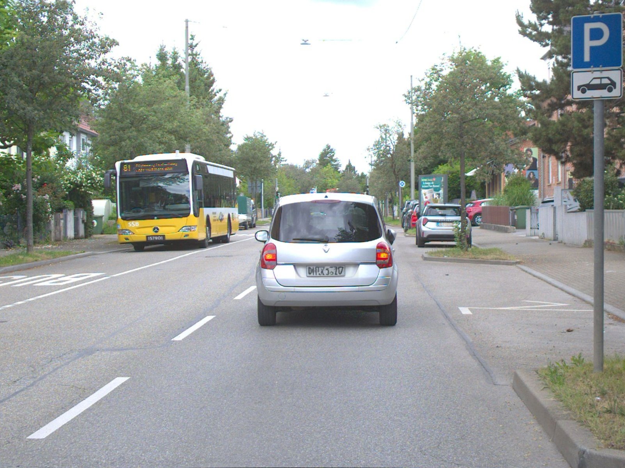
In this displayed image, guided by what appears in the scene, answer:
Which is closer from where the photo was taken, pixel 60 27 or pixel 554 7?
pixel 60 27

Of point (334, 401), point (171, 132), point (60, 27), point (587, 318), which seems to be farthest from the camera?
point (171, 132)

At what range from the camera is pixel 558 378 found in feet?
33.0

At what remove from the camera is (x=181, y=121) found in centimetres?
4973

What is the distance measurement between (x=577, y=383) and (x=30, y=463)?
13.1ft

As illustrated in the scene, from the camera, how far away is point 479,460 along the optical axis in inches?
312

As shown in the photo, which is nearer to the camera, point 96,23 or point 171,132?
point 96,23

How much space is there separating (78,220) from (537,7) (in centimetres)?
1920

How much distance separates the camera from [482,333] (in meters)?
14.7

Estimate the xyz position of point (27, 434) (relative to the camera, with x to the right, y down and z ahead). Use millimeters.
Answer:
(-1858, 1304, 8715)

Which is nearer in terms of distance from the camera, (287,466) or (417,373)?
(287,466)

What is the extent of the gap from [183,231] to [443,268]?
15.5 m

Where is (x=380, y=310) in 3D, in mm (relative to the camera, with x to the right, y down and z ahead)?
(785, 881, 15474)

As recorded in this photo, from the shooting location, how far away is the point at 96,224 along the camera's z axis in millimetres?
54202

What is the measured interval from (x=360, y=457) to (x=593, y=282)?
15.7 meters

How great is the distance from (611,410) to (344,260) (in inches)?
265

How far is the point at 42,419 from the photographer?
9310 millimetres

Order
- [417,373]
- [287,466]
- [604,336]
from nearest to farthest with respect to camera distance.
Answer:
[287,466] → [417,373] → [604,336]

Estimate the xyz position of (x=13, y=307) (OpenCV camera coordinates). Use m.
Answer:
(-4.21, 1.03, 18.78)

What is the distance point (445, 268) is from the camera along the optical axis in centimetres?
2760

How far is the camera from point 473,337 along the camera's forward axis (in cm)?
1414

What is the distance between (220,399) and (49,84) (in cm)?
2568

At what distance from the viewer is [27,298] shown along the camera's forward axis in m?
20.2
